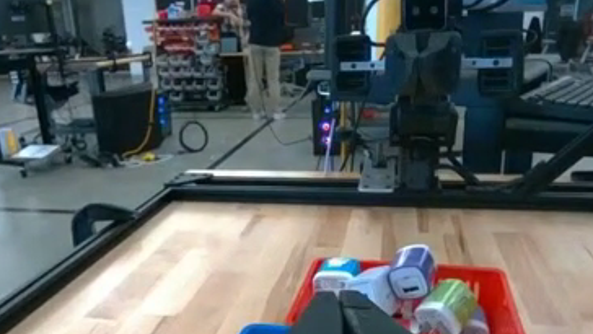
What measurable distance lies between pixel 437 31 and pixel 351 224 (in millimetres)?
254

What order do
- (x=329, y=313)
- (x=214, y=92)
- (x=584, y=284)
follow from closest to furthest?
(x=329, y=313) → (x=584, y=284) → (x=214, y=92)

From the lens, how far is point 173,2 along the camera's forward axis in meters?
4.935

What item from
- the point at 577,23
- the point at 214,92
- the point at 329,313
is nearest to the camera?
the point at 329,313

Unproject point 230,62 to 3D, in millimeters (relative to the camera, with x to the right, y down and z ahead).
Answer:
(-623, -968, 5075)

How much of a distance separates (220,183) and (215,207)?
0.295 feet

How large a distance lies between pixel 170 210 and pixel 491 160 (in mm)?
623

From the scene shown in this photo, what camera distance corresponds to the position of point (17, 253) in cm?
259.9

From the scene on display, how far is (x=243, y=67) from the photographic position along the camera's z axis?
200.47 inches

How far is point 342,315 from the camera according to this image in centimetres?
9.0

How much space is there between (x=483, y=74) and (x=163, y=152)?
380.5 cm

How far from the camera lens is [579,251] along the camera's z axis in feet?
1.887

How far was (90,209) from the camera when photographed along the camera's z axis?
668 mm

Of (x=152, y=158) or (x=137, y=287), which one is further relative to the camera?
(x=152, y=158)

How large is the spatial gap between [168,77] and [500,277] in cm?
489.8

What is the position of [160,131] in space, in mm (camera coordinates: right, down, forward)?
(-1077, -276, 4209)

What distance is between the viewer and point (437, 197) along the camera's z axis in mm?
724

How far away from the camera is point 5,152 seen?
13.164ft

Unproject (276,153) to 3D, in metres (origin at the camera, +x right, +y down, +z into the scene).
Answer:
(-0.148, -0.086, 3.831)

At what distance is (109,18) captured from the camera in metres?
4.984

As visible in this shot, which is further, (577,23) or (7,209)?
(577,23)

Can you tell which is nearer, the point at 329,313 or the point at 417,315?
the point at 329,313

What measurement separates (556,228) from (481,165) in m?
0.401
